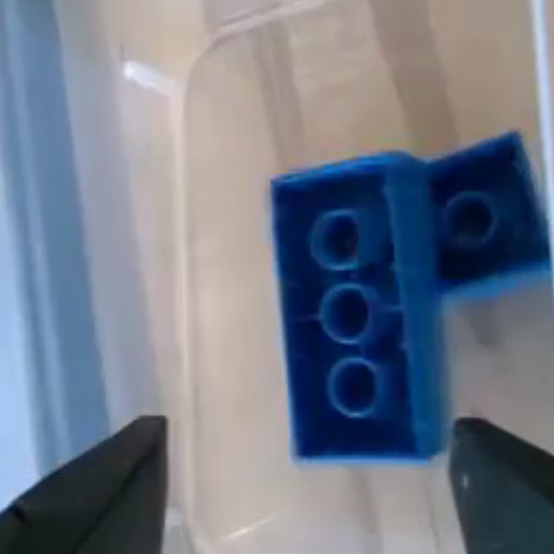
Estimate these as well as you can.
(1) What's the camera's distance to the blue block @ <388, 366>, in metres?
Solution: 0.151
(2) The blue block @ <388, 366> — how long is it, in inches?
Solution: 2.5
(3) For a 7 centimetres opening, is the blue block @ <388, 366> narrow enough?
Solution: yes
